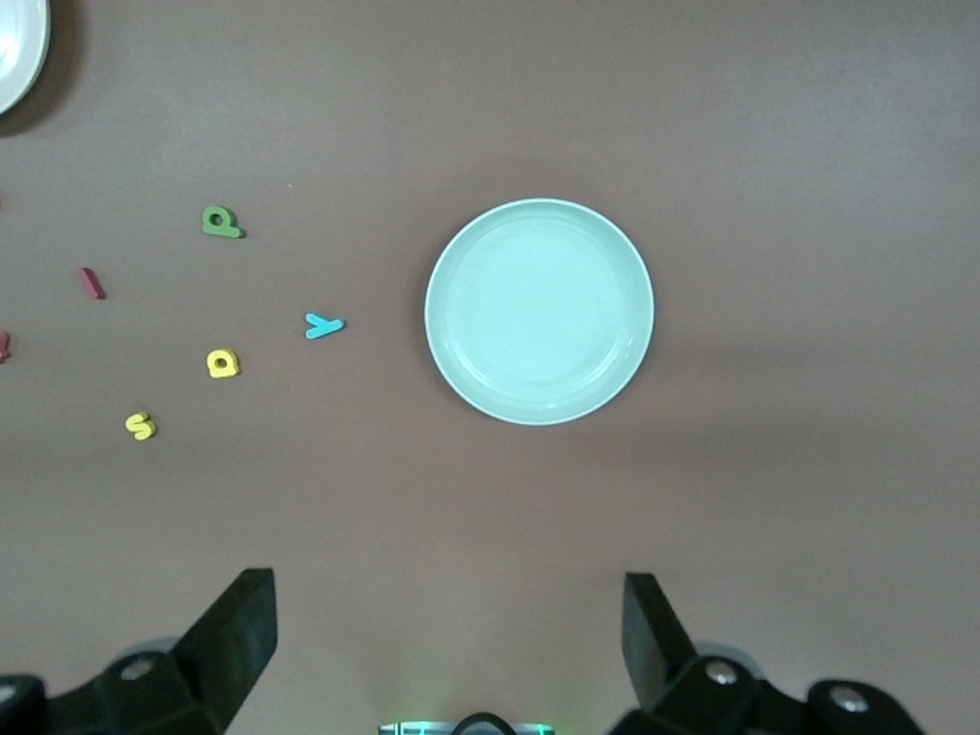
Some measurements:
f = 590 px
How far off is the yellow rounded letter at [224, 363] from the green plate at [539, 311]? A rough figure will do. Spell it out.
Thirty centimetres
Give me the range from the camera to the green letter at [224, 224]. A rough figure will do. Spell it out.
Fifty-one centimetres
the green plate at [539, 311], width
A rough figure will do. Spell it out.
Twenty centimetres
